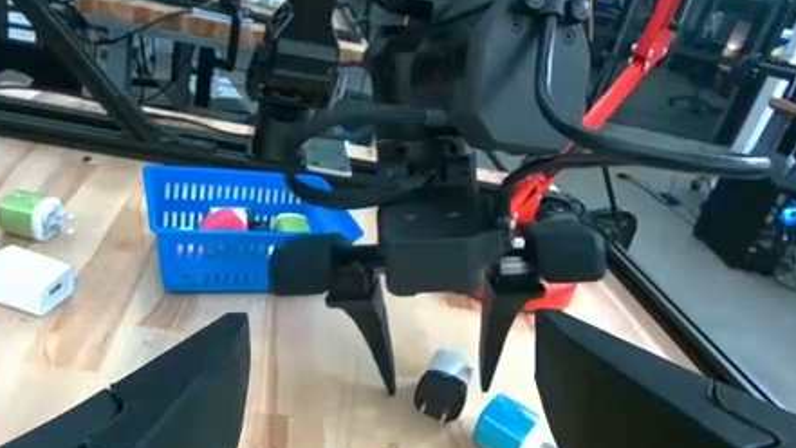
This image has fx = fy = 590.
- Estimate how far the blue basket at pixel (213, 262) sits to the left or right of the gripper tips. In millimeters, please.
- left 105 mm
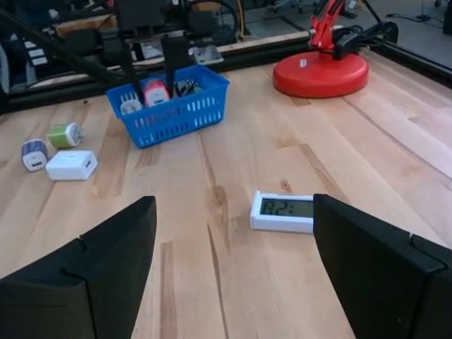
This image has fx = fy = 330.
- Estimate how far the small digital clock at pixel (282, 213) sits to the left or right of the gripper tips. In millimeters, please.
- right 51 mm
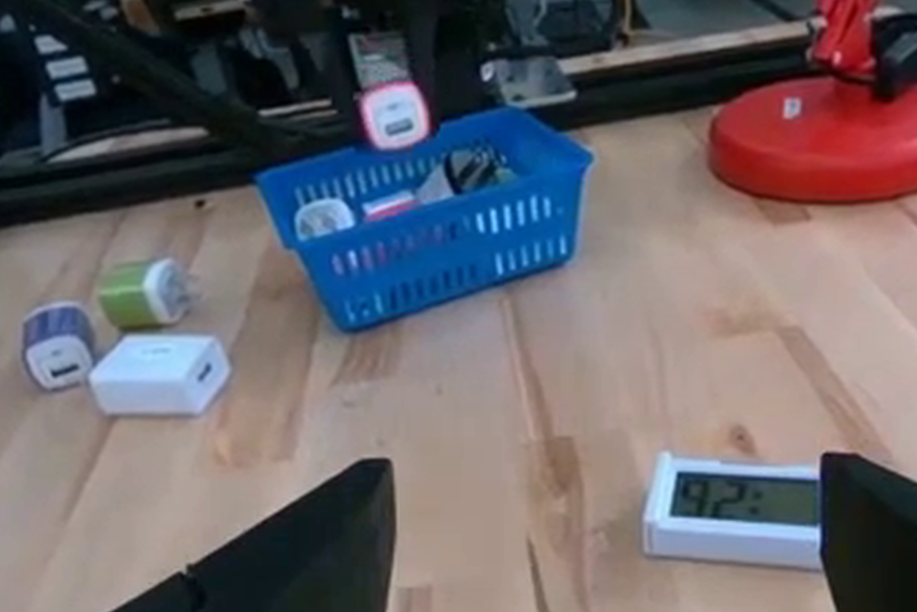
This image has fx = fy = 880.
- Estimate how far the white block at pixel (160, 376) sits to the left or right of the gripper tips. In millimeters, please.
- left 176 mm
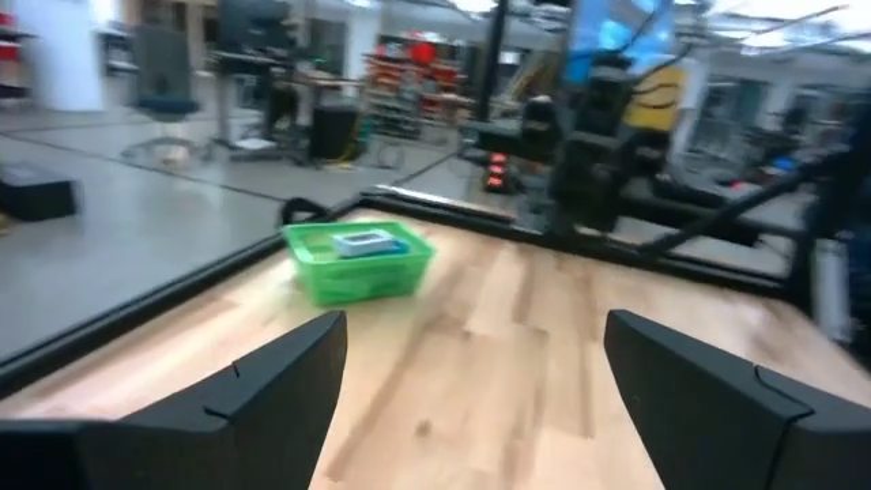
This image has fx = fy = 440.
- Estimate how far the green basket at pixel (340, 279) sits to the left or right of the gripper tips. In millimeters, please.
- left 117 mm
